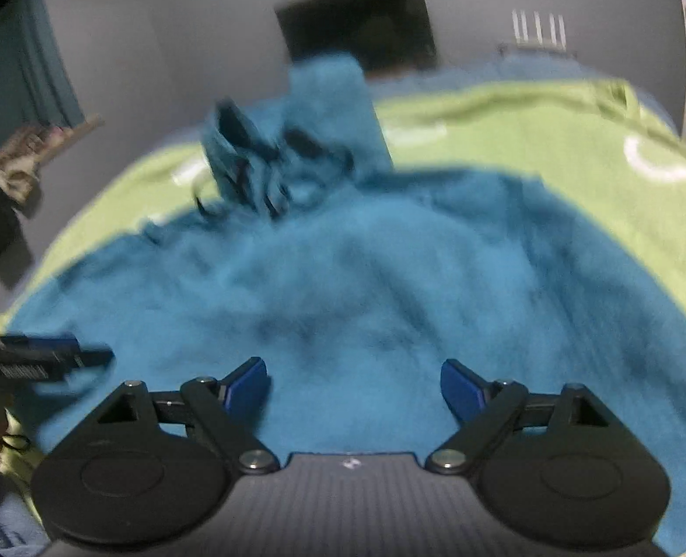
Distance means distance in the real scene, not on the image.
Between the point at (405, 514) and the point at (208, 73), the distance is 253.8 centimetres.
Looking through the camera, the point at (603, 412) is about 6.0 centimetres away.
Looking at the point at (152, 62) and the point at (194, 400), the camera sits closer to the point at (194, 400).
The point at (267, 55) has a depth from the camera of 164.0 centimetres.
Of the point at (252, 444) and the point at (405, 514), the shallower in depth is the point at (405, 514).
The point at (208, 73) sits 182.6 centimetres from the camera.
